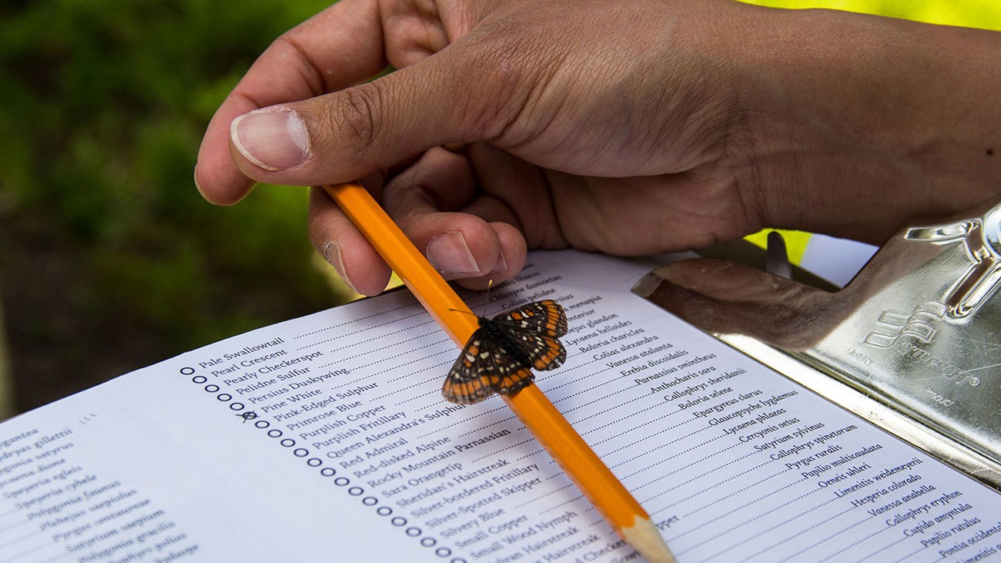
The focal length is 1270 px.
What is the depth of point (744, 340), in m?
0.343
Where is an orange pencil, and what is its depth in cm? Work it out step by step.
Location: (521, 400)
Endpoints: (341, 186), (669, 562)
Apparent span = √((669 - 341)² + (562 - 186)²) = 499 px
Physical span ≈ 11.4 cm
Depth = focal length × physical span / apparent span = 1270 × 11.4 / 499 = 29.0 cm
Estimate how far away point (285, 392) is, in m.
0.317
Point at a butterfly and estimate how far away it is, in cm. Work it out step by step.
Location: (507, 353)
Endpoints: (444, 397), (564, 313)
Apparent span = √((564 - 444)² + (397 - 313)²) = 146 px
Physical span ≈ 3.4 cm
Depth = focal length × physical span / apparent span = 1270 × 3.4 / 146 = 29.6 cm
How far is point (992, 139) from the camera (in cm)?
37.3
